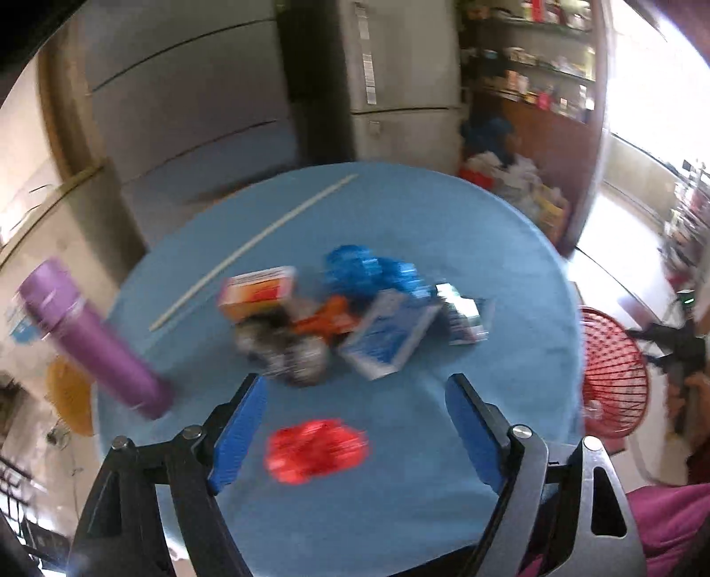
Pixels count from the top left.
Operator: The spot at pixel (469, 239) or the spot at pixel (293, 182): which one is farther away from the camera? Answer in a sentence.
Robot: Of the spot at pixel (469, 239) and the spot at pixel (293, 182), the one farther from the camera is the spot at pixel (293, 182).
Operator: Which has the lower depth value, the spot at pixel (339, 495) or the spot at pixel (152, 179)? Answer in a sentence.
Robot: The spot at pixel (339, 495) and the spot at pixel (152, 179) differ in depth, and the closer of them is the spot at pixel (339, 495).
Operator: What's the camera's distance to the spot at pixel (314, 405)? Answer in a sentence.
Robot: Along the camera's viewing axis, the spot at pixel (314, 405) is 0.243m out.
Operator: Has the spot at pixel (307, 198) got more than 0.8m of space between it and the camera?
Robot: no
Operator: Taking depth into account, what's the distance between the spot at pixel (307, 198) and the spot at pixel (293, 182)? Answer in a sentence.
Robot: Taking depth into account, the spot at pixel (307, 198) and the spot at pixel (293, 182) are 0.123m apart.
Operator: Is the spot at pixel (303, 261) at less than 0.86m from the camera?
Robot: yes
Operator: Estimate the real-world distance between the spot at pixel (339, 495) and the spot at pixel (152, 179). Answer in a sentence.
Robot: The direct distance between the spot at pixel (339, 495) and the spot at pixel (152, 179) works out to 0.869m.
Operator: How long would a straight line from the spot at pixel (469, 239) to the spot at pixel (303, 261) be? Answer in a sentence.
Robot: The straight-line distance between the spot at pixel (469, 239) and the spot at pixel (303, 261) is 0.265m.
